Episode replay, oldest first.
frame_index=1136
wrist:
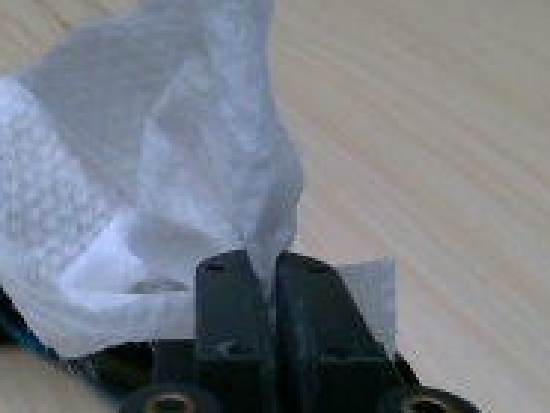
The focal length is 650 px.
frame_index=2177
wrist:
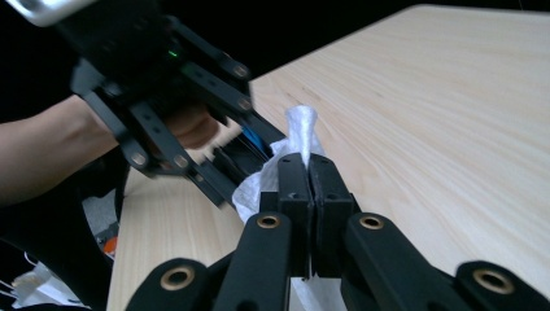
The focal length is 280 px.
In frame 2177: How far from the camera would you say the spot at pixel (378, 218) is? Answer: 70mm
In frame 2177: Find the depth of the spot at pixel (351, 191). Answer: 246mm
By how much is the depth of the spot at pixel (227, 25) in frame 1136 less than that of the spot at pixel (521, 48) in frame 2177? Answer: 214mm
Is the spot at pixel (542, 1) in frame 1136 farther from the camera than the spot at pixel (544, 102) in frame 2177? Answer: yes
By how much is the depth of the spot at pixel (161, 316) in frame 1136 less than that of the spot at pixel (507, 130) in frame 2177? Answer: 139mm
